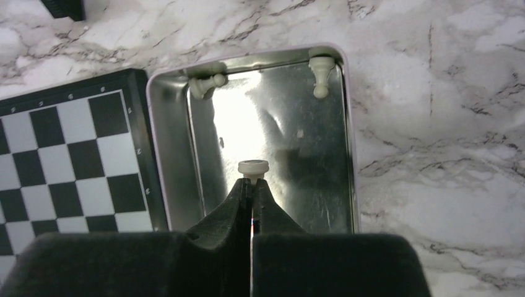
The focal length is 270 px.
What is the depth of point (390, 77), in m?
0.171
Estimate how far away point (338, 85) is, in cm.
17.6
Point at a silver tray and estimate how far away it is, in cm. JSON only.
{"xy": [259, 117], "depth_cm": 19.3}
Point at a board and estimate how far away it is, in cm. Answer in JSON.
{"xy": [79, 179], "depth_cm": 22.3}
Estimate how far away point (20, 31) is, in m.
0.235
